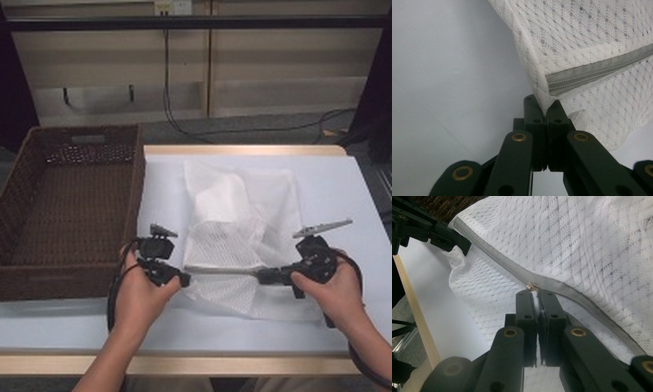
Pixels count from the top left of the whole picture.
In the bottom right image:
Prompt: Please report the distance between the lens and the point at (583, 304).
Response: Its depth is about 5.2 inches.

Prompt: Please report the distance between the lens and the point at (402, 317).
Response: Its depth is about 57.6 inches.

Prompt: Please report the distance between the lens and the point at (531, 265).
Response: Its depth is about 6.6 inches.

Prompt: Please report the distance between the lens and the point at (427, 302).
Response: Its depth is about 10.1 inches.

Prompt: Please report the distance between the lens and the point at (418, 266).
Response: Its depth is about 12.5 inches.

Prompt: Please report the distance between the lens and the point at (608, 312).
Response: Its depth is about 4.8 inches.

